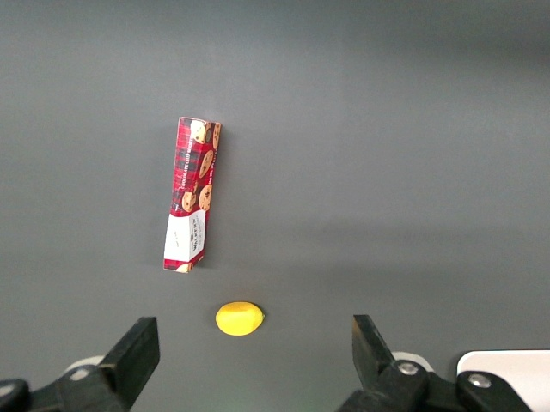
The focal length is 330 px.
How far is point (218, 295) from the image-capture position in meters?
0.596

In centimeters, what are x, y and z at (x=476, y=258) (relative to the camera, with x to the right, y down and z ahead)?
(35.6, 8.6, 59.2)

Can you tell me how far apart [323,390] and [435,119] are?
0.536m

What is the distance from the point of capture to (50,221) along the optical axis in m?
0.563

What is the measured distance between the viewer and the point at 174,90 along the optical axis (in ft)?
1.721

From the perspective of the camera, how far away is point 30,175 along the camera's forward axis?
1.794 feet

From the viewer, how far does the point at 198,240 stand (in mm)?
535

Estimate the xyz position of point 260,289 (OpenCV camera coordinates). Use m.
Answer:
(-0.030, 0.142, 0.595)

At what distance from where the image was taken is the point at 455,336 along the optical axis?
62.4 centimetres

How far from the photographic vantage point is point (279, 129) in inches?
21.30

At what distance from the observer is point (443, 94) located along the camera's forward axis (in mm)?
534

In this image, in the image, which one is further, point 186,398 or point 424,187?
point 186,398

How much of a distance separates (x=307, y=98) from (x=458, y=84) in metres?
0.244

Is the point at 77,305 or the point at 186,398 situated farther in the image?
the point at 186,398

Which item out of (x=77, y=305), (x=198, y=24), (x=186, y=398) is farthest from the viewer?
(x=186, y=398)

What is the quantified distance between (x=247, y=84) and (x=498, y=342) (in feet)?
2.152

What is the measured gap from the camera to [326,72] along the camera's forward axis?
0.524 meters

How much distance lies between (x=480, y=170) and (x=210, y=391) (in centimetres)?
63.6

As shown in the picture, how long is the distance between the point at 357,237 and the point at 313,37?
13.08 inches

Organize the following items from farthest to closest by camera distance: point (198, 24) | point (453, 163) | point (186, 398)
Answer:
point (186, 398)
point (453, 163)
point (198, 24)

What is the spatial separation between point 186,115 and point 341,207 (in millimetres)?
296

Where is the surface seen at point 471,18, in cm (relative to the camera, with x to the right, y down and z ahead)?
(29.9, -29.7, 51.2)

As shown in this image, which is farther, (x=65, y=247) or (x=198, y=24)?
(x=65, y=247)
